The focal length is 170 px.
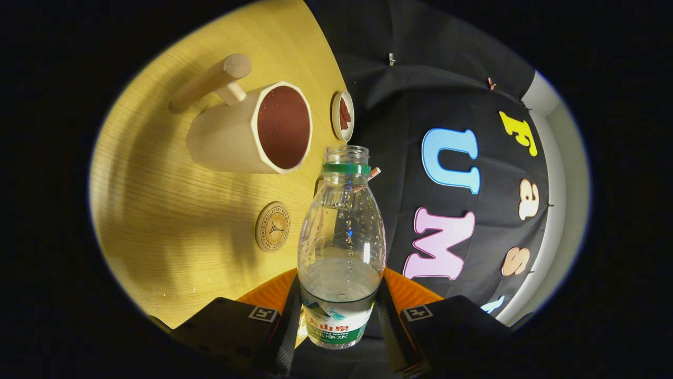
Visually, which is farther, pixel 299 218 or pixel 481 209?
pixel 481 209

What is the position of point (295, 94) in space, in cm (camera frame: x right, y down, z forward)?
(-3.6, -9.3, 11.1)

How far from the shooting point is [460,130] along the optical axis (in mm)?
612

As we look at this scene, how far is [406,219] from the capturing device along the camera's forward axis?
0.631 metres

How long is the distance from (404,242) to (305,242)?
24.01 inches

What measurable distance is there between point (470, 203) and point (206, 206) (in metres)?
0.810

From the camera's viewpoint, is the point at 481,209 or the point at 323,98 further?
the point at 481,209

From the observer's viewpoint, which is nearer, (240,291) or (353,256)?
(353,256)

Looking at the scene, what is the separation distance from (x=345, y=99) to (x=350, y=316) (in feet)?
2.238

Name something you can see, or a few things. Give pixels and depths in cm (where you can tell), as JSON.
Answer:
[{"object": "cream cup", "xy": [247, 131], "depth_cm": 7.9}, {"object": "wooden table", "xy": [173, 221]}, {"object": "clear bottle", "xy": [341, 248]}, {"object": "small dish", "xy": [342, 116]}, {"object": "round coaster", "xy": [272, 226], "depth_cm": 25.1}]

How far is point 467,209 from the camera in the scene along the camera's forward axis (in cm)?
57.4

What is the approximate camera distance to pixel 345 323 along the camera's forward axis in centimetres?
9.3

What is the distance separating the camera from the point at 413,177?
645 mm

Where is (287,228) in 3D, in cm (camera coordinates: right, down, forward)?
(-9.5, 6.5, 29.2)

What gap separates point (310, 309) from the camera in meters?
0.098

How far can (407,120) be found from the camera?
0.682 meters

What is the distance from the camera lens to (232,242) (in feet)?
0.577

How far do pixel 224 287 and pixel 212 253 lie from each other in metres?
0.058
